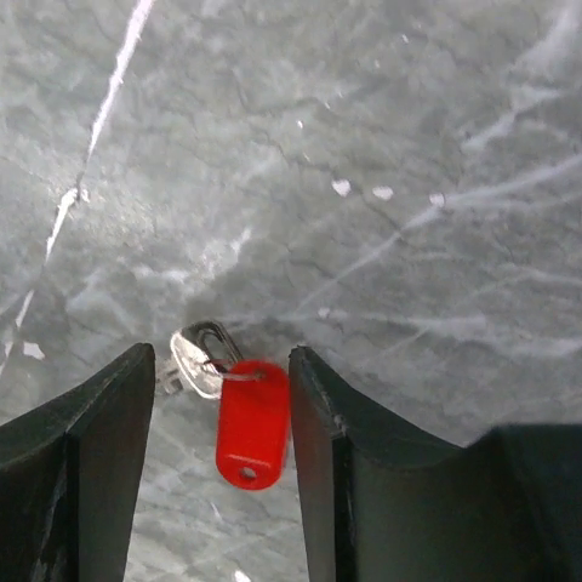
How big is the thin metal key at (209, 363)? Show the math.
Physical size ≈ 2.1 cm
Endpoints: (191, 325), (221, 386)
Size in pixels = √((221 − 191)² + (386 − 325)²) = 68 px
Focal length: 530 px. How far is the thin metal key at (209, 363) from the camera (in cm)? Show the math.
Distance from the camera = focal length × physical size ÷ size in pixels = 530 × 2.1 ÷ 68 = 16.4 cm
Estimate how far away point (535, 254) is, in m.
0.129
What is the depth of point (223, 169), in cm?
14.6
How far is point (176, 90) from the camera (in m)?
0.143
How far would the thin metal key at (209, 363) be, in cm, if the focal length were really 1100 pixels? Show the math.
Distance from the camera = focal length × physical size ÷ size in pixels = 1100 × 2.1 ÷ 68 = 34.0 cm
